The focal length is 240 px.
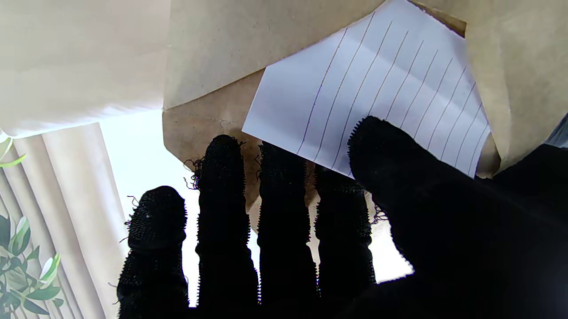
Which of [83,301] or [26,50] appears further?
[83,301]

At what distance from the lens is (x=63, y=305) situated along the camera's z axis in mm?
429

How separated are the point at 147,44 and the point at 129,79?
62mm

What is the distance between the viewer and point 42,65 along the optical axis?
13.45 inches

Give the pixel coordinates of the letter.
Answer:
[376,83]

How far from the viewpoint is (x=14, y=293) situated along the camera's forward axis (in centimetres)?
40.7

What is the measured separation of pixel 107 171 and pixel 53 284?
0.743 ft

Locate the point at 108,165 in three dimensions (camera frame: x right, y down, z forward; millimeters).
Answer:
(-290, 11, 407)

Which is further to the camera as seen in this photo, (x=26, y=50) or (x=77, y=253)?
(x=77, y=253)

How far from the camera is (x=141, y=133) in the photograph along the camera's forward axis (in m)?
0.409

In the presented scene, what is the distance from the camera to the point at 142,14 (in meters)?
0.370

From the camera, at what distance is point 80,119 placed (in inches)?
14.70

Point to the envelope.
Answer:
[213, 53]

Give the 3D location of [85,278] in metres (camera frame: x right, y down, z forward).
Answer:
(-0.351, 0.218, 0.433)

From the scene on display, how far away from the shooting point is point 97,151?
0.397m

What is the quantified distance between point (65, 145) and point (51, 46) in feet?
0.479

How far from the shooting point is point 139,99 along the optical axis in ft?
1.290

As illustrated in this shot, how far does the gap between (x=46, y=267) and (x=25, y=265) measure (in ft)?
0.105
